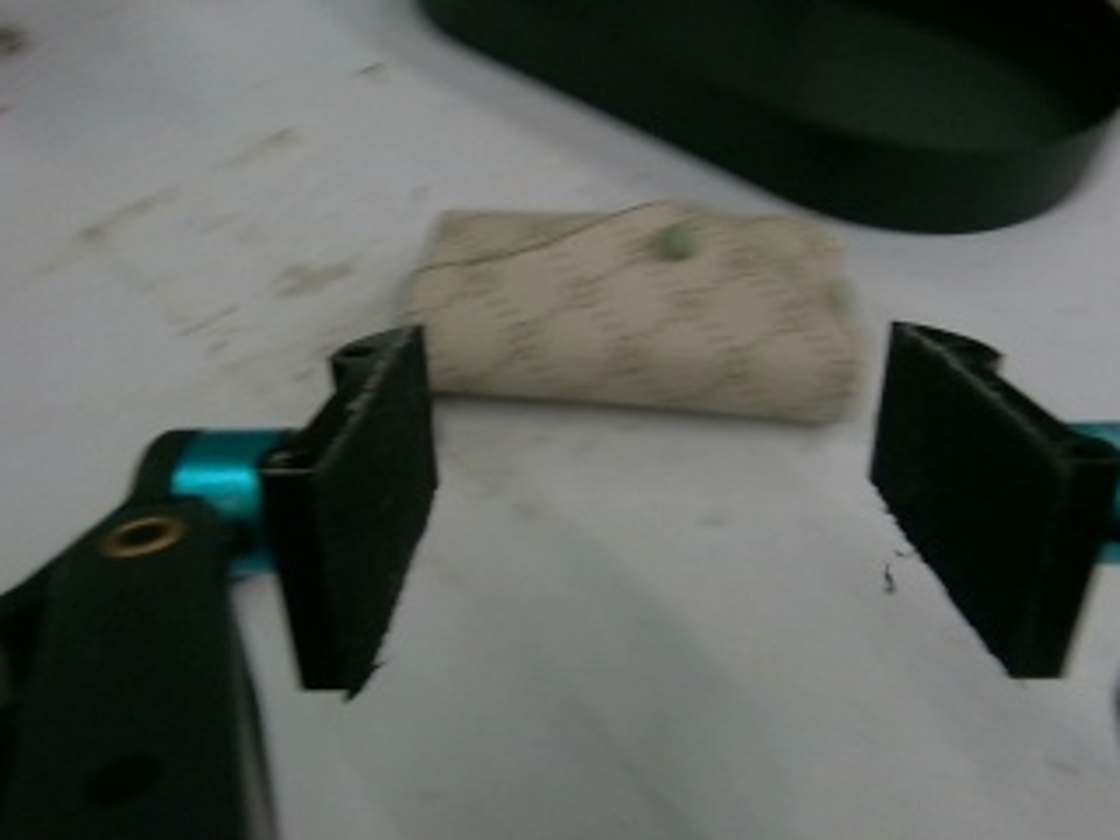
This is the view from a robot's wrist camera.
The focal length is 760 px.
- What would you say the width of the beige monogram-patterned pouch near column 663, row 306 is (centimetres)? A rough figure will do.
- It's about 5 centimetres across.
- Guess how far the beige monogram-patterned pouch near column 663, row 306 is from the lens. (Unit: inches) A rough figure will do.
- Roughly 7 inches from the viewpoint.
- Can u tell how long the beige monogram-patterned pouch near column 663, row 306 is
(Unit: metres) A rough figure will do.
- 0.10 metres end to end.
